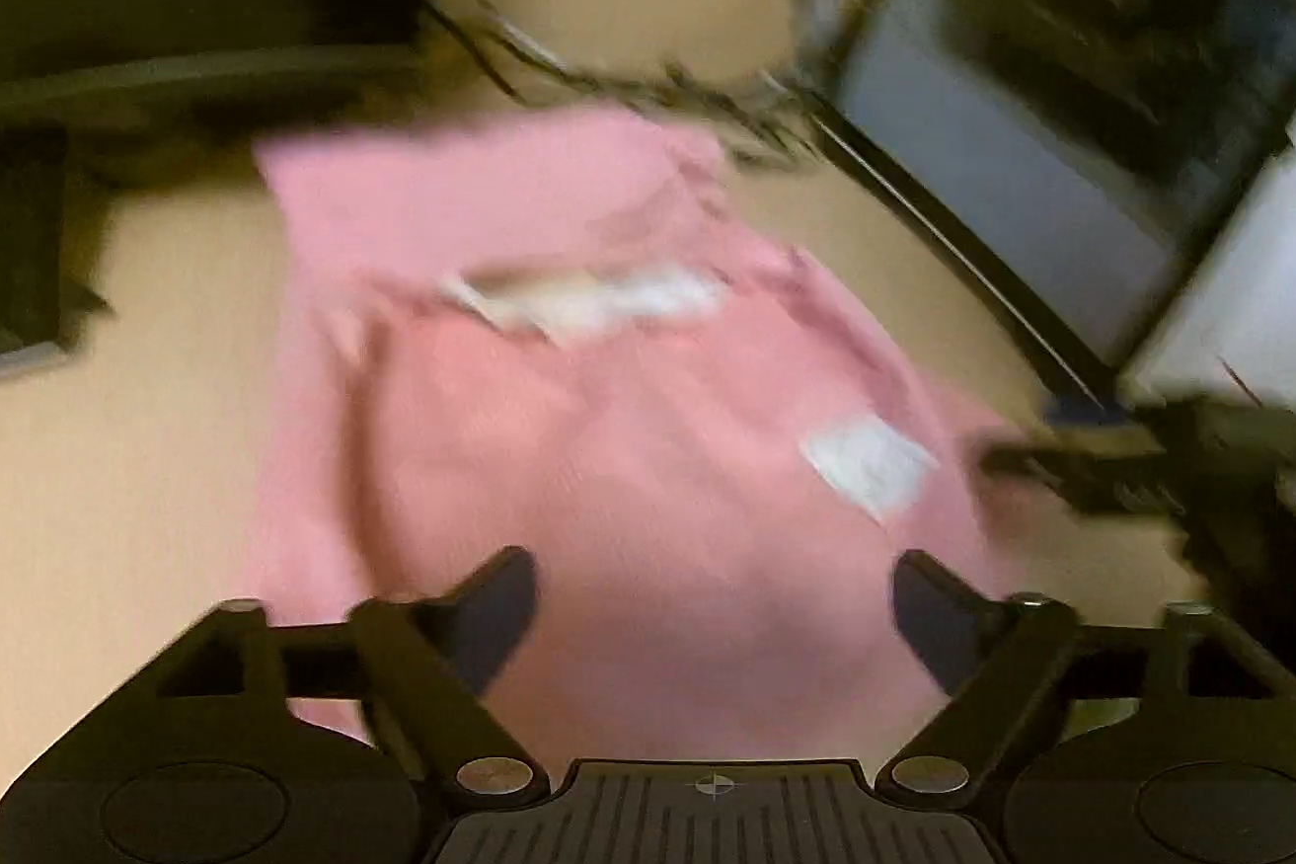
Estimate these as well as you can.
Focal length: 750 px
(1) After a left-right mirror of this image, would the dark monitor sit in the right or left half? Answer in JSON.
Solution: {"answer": "left"}
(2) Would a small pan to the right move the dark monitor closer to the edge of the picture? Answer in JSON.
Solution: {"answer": "no"}
